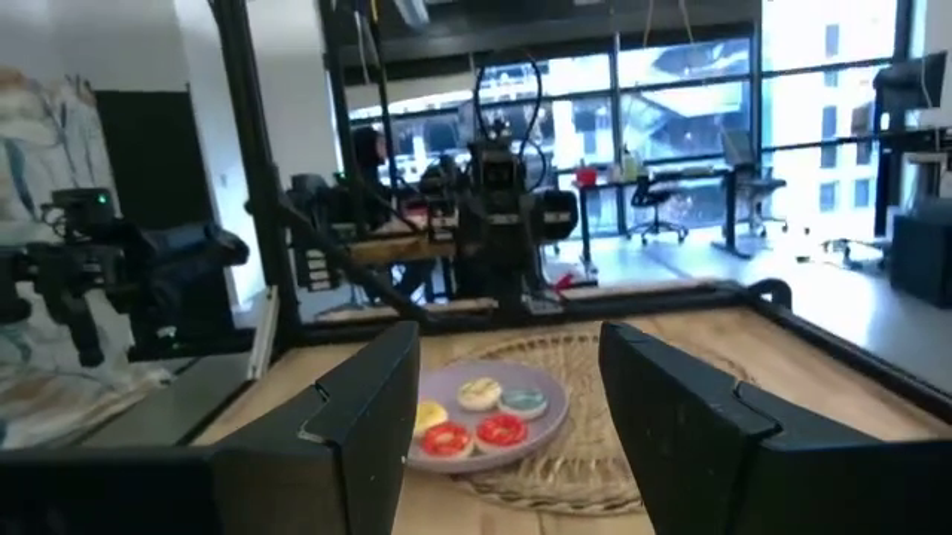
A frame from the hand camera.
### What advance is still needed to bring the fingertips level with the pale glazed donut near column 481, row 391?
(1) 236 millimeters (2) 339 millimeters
(2)

